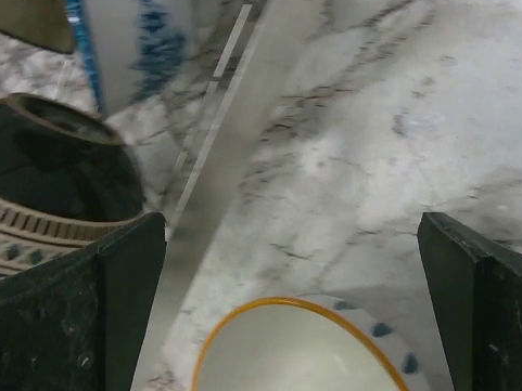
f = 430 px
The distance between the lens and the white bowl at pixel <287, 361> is 8 inches.
